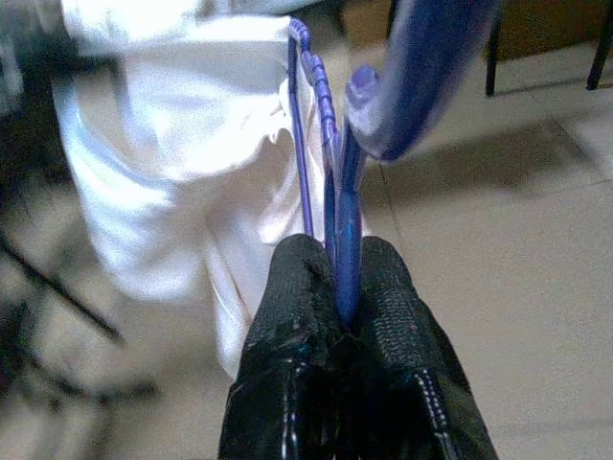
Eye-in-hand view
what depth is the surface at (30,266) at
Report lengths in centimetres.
Approximately 82.5 cm.

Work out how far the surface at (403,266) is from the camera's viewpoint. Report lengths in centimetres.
Approximately 7.6 cm.

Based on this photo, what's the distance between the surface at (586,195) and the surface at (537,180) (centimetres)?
Approximately 11.1 cm.

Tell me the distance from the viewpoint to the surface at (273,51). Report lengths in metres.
Approximately 0.178 m.

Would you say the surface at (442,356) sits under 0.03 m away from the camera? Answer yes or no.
No.

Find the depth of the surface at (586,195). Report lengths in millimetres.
Approximately 935 mm.

